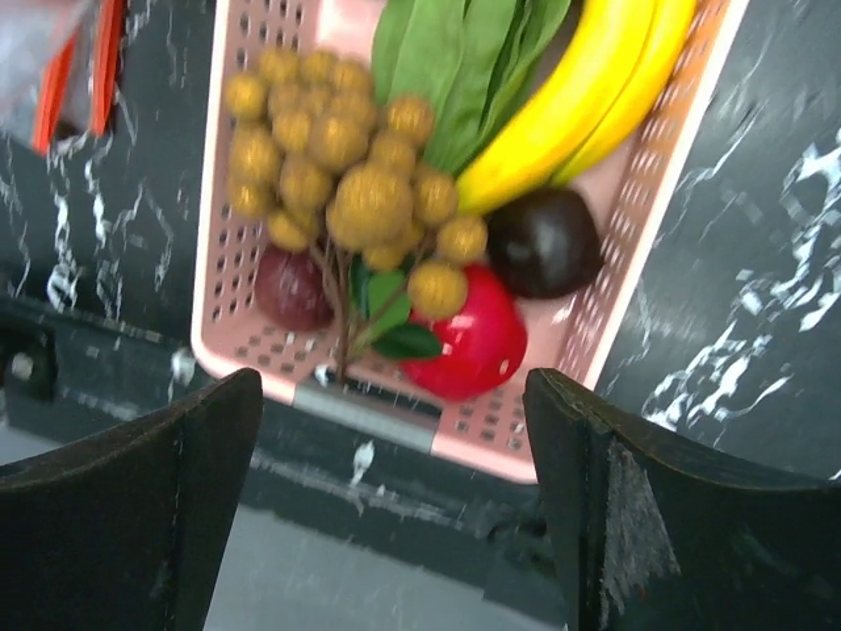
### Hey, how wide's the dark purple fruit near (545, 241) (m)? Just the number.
0.054

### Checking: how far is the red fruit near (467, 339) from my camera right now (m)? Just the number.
0.259

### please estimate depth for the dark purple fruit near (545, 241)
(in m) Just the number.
0.249

